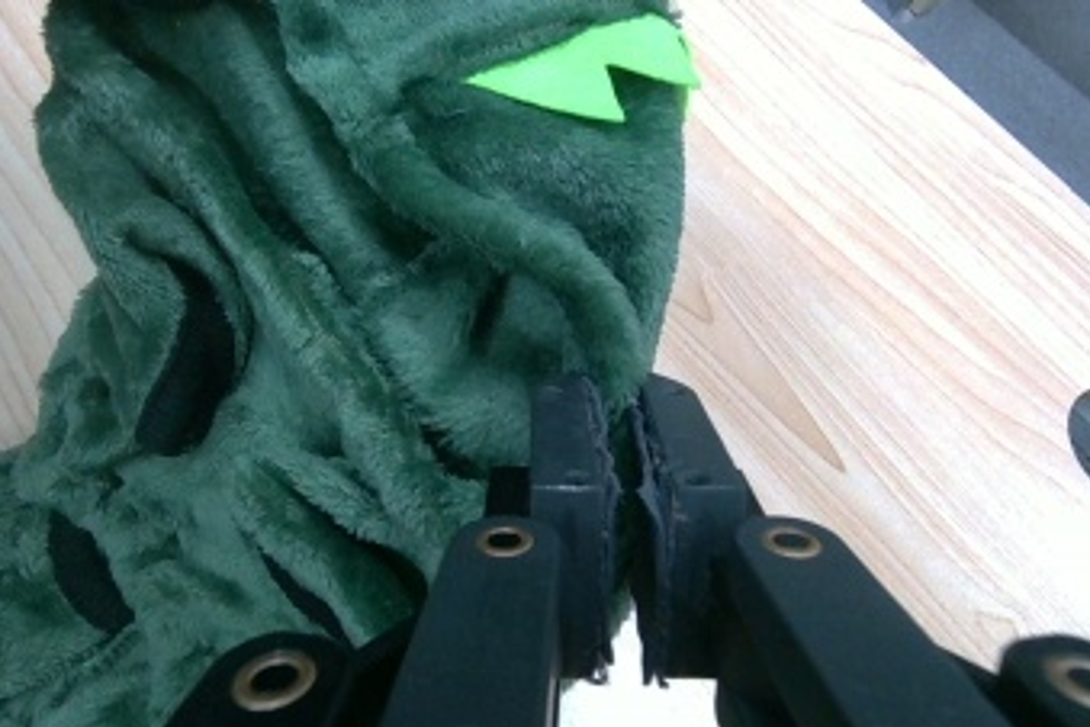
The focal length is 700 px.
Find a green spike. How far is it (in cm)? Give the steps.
Position in the image: (557, 78)
Edge pixels: (568, 41), (597, 116)
Size in pixels = sqrt((597 - 568)^2 + (116 - 41)^2) = 80 px
Real size ≈ 1.1 cm
Distance = focal length * real size / size in pixels = 700 * 1.1 / 80 = 9.6 cm
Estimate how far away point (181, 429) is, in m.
0.137
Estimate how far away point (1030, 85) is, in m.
1.110
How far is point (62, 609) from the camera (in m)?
0.170
